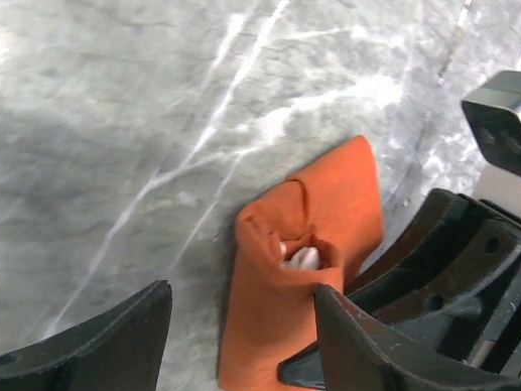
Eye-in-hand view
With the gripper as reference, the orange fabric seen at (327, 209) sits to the right.
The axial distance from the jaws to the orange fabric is 61 mm.
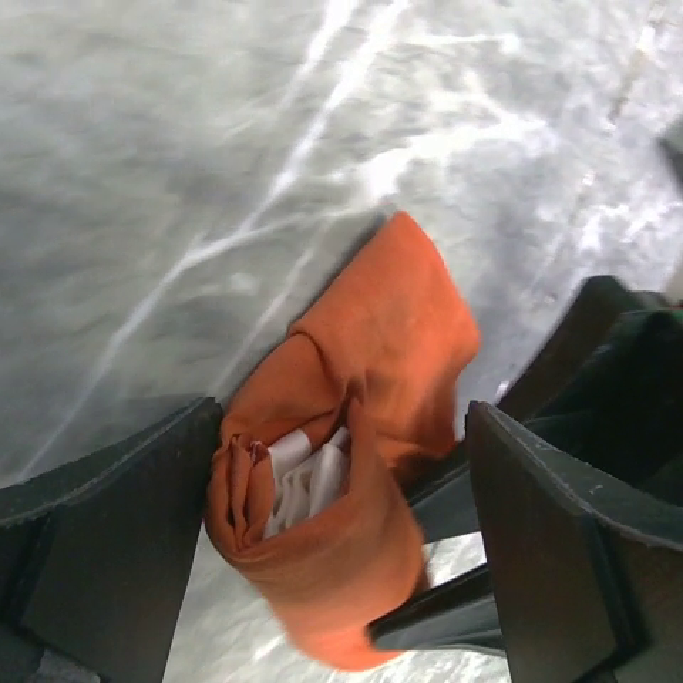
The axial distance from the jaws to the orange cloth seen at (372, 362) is 25 mm.
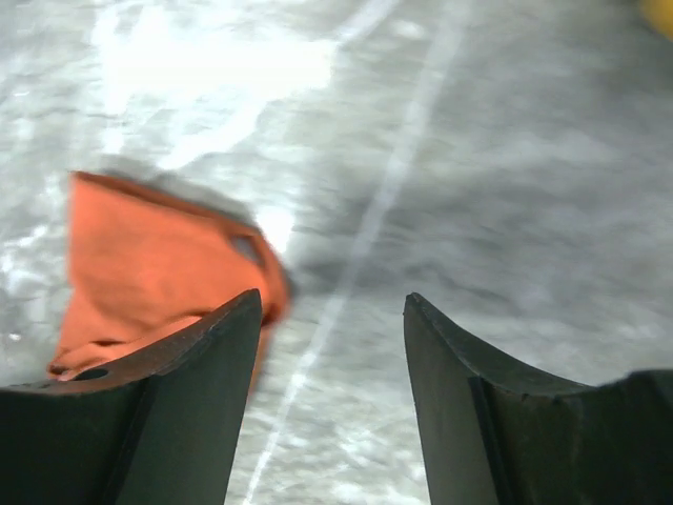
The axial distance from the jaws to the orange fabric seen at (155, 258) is 23 mm.
